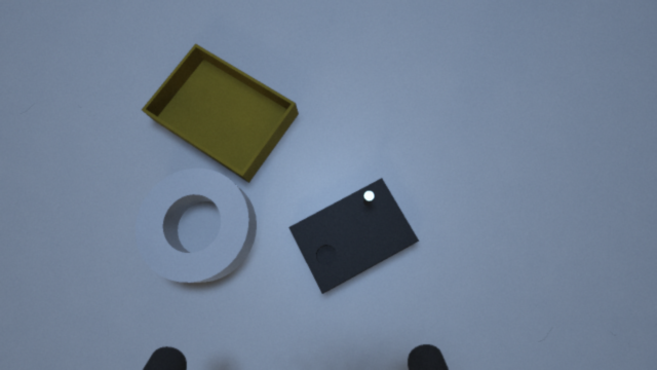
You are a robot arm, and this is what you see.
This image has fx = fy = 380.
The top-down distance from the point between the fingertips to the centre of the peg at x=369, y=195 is 0.079 meters.
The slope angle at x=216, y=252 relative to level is 0 degrees.
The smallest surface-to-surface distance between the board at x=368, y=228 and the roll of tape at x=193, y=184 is 0.020 meters.
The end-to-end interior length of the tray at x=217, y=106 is 0.073 meters.
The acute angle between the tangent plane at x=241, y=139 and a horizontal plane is 0 degrees.
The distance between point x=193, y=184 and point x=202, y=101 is 0.062 meters.
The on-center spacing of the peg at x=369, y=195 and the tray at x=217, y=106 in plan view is 0.105 meters.
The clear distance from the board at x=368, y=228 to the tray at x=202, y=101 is 0.038 meters.
